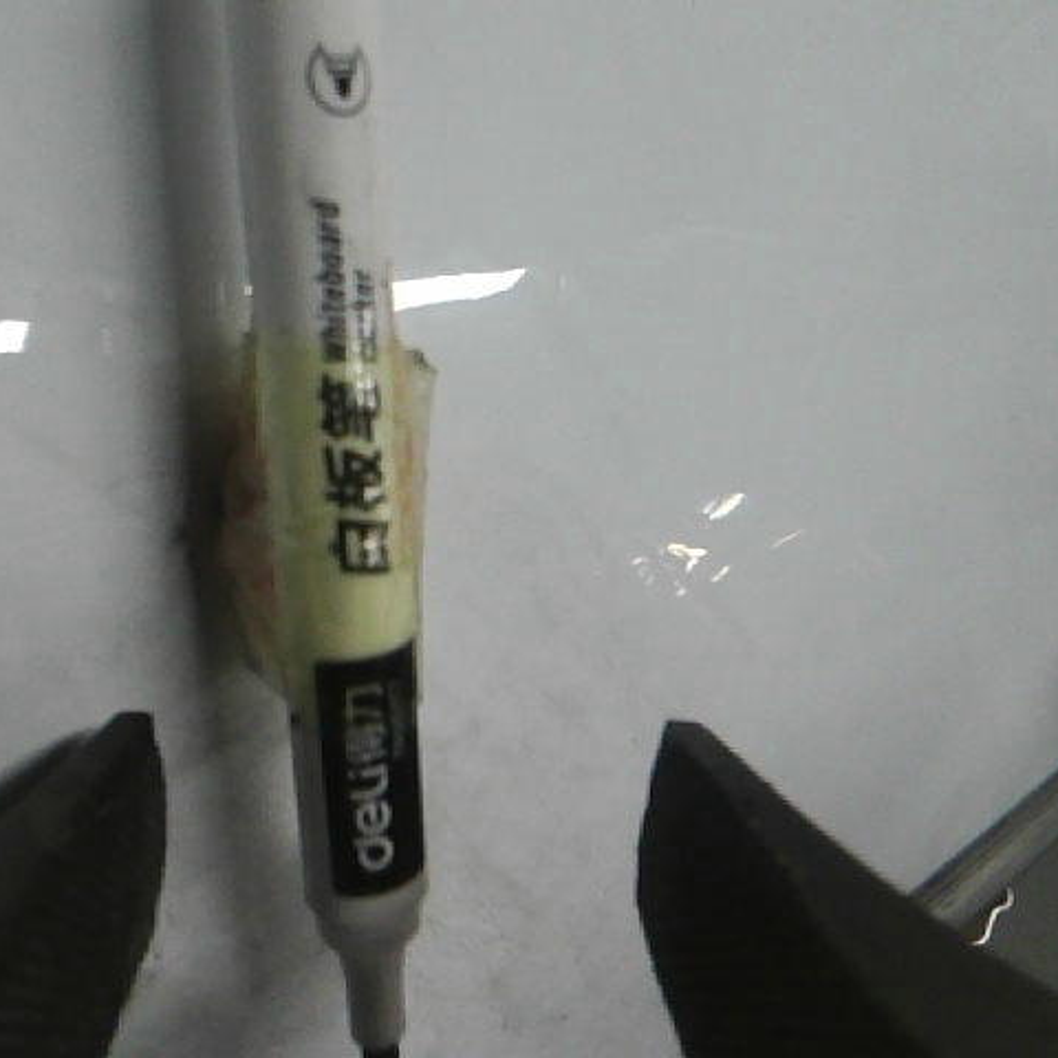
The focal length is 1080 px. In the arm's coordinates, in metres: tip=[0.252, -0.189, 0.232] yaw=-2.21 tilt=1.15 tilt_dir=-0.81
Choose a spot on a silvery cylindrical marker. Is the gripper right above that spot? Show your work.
Silvery cylindrical marker: at (331, 364)
Going straight down, the gripper lands at: (409, 794)
Offset right in the image ≈ -0.024 m
Offset up in the image ≈ 0.021 m
Image right, in the arm's axes = (cos(yaw), sin(yaw)) = (cos(-2.21), sin(-2.21)) = (-0.597, -0.803)
Image up, in the arm's axes = (-sin(yaw), cos(yaw)) = (0.803, -0.597)
Move = offset right × image right + offset up × image up = -0.024 × (-0.597, -0.803) + 0.021 × (0.803, -0.597) = (0.031, 0.007) m
Target = tip + move = (0.252, -0.189) + (0.031, 0.007) = (0.283, -0.182) m
Distance to move = √(0.031² + 0.007²) = 0.032 m
Lined up (within 0.02 m)? 0.032 ≥ 0.02, so no
